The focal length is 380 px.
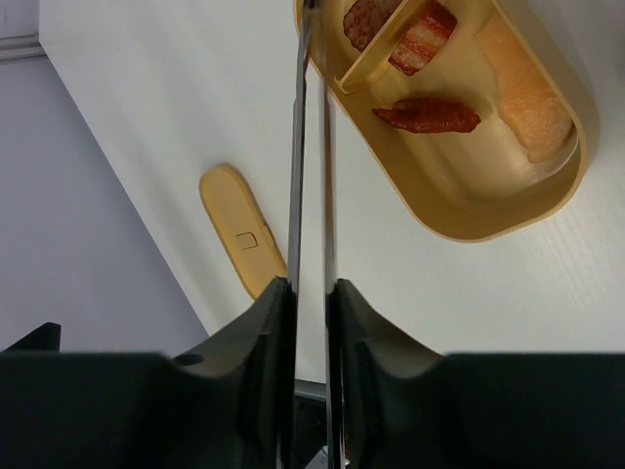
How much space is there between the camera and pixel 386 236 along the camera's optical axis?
0.317m

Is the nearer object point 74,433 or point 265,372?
point 74,433

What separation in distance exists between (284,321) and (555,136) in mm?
168

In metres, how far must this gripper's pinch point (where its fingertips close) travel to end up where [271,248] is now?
0.291

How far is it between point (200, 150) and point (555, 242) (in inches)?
15.03

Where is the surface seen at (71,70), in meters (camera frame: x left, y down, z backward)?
(0.412, -0.283, -0.637)

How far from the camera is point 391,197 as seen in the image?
0.296m

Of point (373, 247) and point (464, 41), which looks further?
point (373, 247)

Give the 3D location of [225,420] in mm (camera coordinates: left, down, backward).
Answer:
(13, 26, -53)

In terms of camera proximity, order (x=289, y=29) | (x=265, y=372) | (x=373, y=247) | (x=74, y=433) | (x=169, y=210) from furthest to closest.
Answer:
(x=169, y=210), (x=373, y=247), (x=289, y=29), (x=265, y=372), (x=74, y=433)

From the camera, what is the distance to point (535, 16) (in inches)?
7.30

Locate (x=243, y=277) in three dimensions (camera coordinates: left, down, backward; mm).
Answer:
(97, 51, -513)

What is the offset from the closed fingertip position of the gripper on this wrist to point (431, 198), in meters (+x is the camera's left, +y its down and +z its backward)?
(-0.076, -0.045, -0.098)

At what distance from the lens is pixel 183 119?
17.98 inches

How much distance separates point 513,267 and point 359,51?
17.5cm

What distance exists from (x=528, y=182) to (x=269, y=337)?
192 millimetres

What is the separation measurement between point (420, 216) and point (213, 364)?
0.623 ft

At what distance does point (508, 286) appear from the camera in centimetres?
26.1

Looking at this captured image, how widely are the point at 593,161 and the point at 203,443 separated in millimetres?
227

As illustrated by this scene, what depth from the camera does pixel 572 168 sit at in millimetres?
186

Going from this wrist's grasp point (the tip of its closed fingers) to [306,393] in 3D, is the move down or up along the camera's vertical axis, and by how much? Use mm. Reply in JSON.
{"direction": "down", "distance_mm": 200}

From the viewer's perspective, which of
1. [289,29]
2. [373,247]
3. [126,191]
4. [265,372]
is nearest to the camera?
[265,372]

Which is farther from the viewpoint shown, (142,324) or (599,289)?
(142,324)

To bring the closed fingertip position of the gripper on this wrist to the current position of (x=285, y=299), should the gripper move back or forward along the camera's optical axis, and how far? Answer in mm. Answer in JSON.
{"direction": "back", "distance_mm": 23}

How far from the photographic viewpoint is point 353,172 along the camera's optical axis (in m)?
0.310

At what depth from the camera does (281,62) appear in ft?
1.017

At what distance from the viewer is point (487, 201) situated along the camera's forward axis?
238mm
